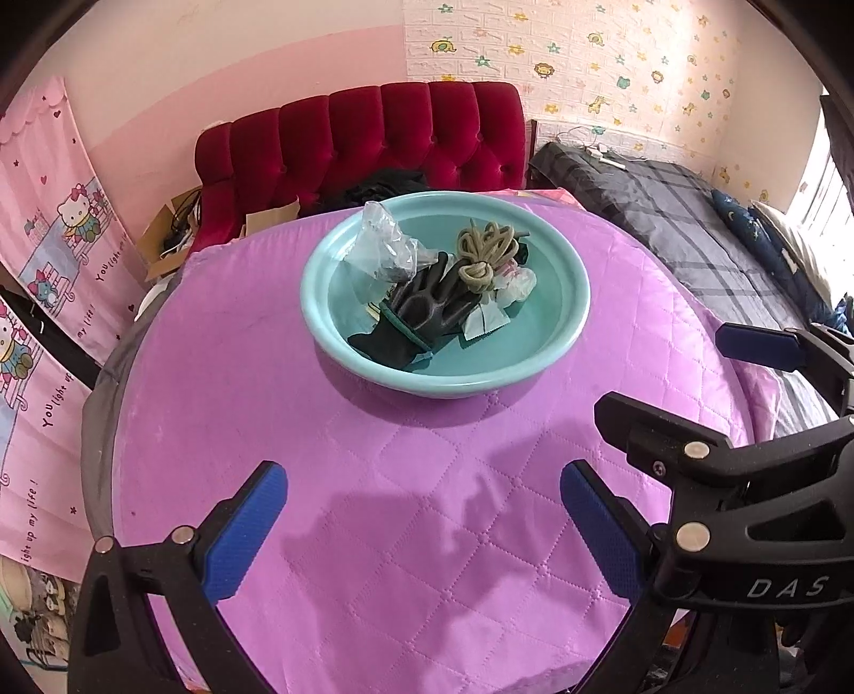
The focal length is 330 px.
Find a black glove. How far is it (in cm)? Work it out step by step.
Position in the image: (425, 307)
Endpoints: (394, 288), (441, 335)
Size in pixels = sqrt((441 - 394)**2 + (335 - 288)**2) = 66 px
Actual size ~ 6.1 cm
Distance = focal length * actual size / size in pixels = 330 * 6.1 / 66 = 30.5 cm
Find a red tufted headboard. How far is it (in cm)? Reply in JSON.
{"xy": [313, 148], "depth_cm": 90.8}
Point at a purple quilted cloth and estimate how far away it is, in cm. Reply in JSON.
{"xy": [425, 560], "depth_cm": 24.3}
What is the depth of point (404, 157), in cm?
99.5
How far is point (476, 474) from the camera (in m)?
0.28
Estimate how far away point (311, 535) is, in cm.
25.4
